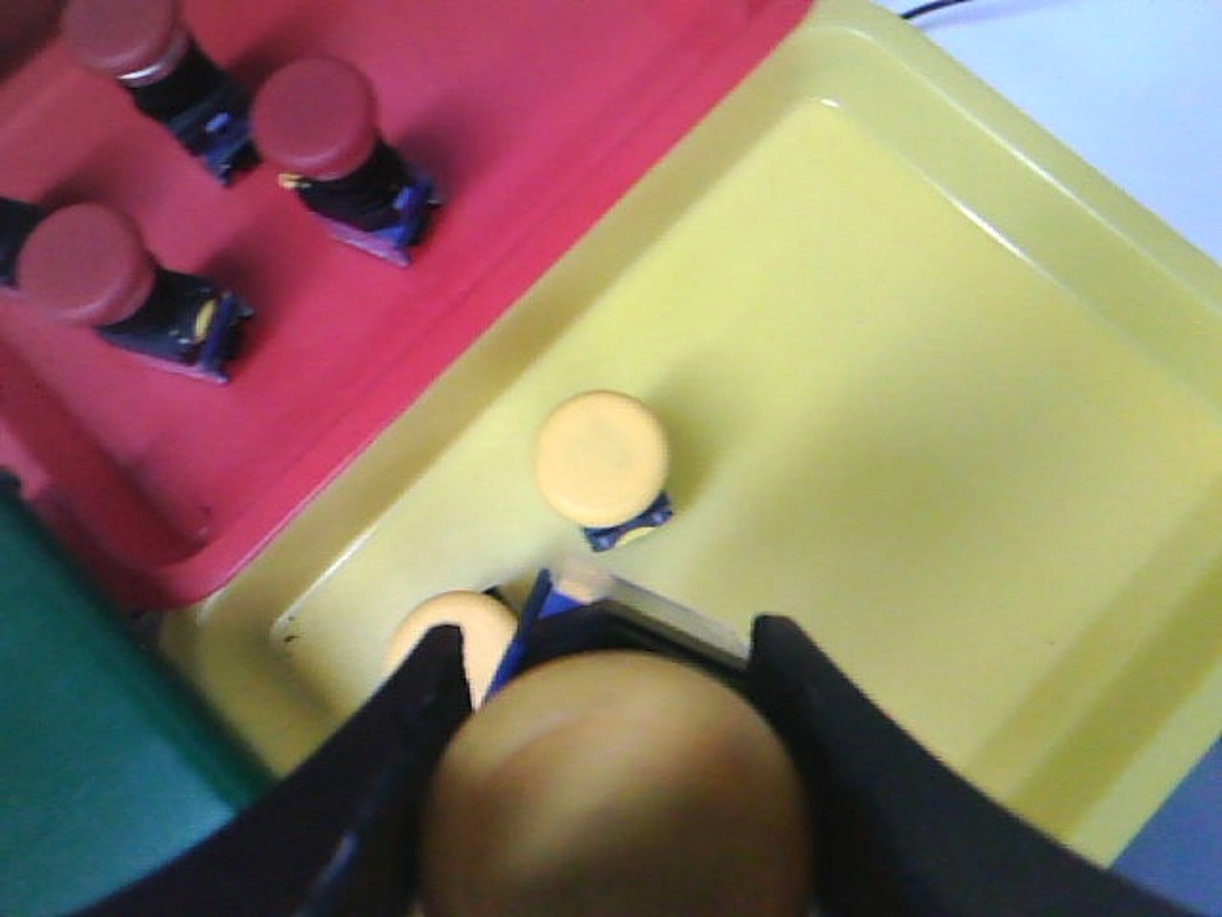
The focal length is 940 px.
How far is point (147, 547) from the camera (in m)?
0.317
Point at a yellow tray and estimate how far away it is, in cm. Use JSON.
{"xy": [923, 354], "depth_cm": 33.1}
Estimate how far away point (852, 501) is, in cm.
32.2
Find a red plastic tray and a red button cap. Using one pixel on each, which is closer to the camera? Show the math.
Red plastic tray: at (537, 106), depth ≈ 36.3 cm
Red button cap: at (316, 109), depth ≈ 28.3 cm
Depths: 28.3 < 36.3
Closer: red button cap
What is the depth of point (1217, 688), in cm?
27.5
